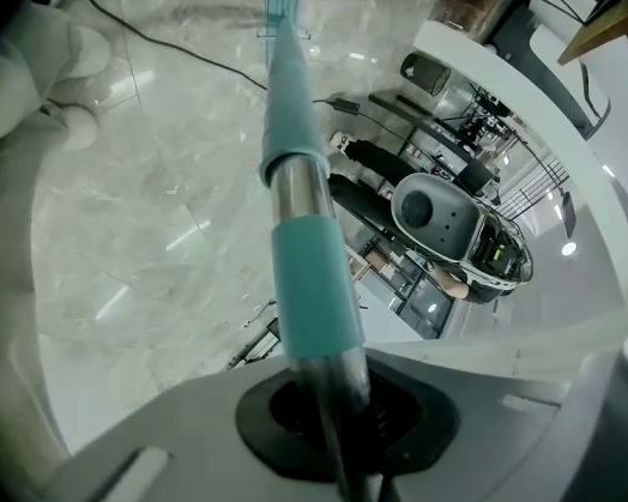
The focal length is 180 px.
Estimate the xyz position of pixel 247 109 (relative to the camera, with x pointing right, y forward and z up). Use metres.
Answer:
(-0.244, 0.540, 0.493)

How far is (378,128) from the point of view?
1320mm

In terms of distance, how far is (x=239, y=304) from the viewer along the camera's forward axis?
1781 mm

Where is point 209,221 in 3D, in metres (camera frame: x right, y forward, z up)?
(-0.485, 0.793, 0.140)

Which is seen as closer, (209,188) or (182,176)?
(182,176)

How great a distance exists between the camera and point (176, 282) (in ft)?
2.817

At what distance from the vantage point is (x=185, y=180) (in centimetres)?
56.7

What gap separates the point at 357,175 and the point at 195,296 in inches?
70.34

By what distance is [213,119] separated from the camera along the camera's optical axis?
48.5cm

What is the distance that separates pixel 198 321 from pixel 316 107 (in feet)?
5.459

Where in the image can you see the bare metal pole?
(337, 406)

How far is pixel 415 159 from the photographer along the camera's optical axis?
1065 millimetres

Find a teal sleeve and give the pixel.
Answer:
[309, 286]

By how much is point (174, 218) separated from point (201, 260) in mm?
349

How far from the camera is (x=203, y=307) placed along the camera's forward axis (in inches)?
48.84

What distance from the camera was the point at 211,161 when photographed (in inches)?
23.50

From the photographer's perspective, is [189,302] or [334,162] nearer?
[189,302]

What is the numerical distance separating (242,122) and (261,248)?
0.938 m

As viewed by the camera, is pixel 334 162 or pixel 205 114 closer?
pixel 205 114
